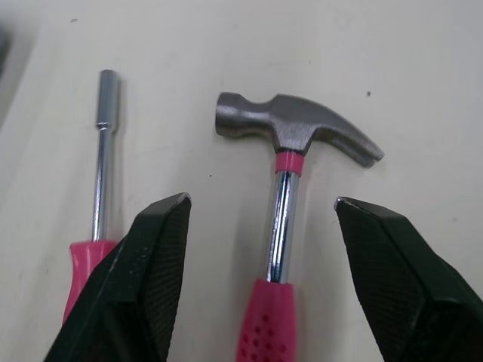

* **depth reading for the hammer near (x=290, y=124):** 127 mm
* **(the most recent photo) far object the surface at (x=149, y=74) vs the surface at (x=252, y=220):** The surface at (x=149, y=74)
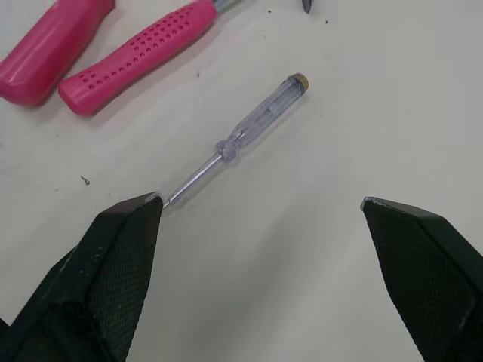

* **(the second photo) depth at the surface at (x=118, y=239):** 65 mm
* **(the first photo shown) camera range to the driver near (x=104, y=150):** 142 mm
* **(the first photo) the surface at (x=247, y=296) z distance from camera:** 120 mm
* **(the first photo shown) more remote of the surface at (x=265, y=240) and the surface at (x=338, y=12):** The surface at (x=338, y=12)
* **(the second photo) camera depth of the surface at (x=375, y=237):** 94 mm
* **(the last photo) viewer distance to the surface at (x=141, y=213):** 80 mm
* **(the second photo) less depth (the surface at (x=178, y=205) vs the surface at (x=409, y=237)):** The surface at (x=409, y=237)
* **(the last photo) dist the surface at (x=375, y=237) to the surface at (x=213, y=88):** 124 mm
